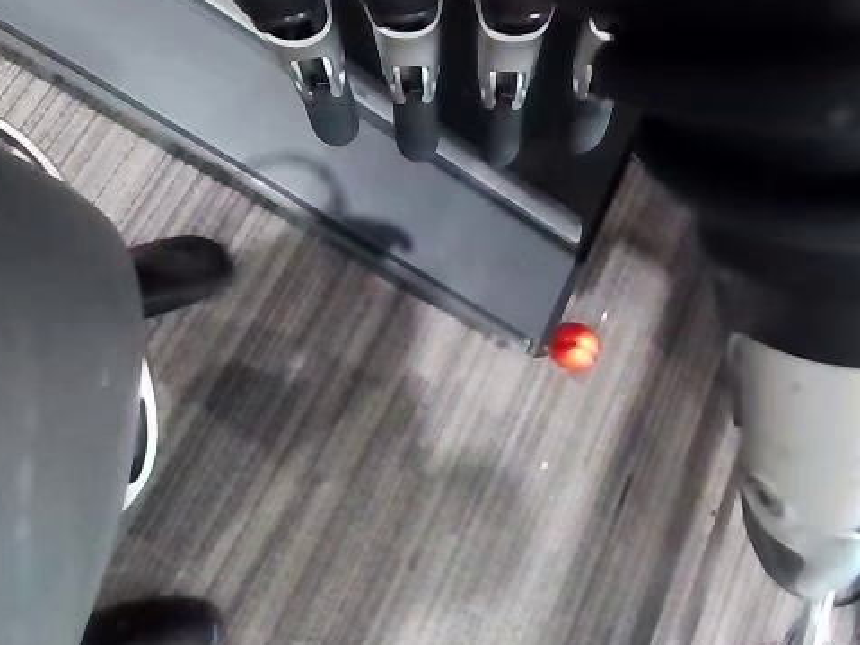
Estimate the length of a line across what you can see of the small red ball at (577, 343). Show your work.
Real span ≈ 6.0 cm
Endpoints: (565, 368), (586, 326)
Apparent span = √((586 − 565)² + (368 − 326)²) = 47 px
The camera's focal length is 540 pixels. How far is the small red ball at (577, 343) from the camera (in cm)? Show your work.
Distance = focal length × real span / apparent span = 540 × 6.0 / 47 = 68.9 cm
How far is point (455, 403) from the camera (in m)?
0.67
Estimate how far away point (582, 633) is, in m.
0.73
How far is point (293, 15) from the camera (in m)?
0.10
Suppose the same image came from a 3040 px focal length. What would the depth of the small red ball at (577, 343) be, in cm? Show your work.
Distance = focal length × real span / apparent span = 3040 × 6.0 / 47 = 388.1 cm
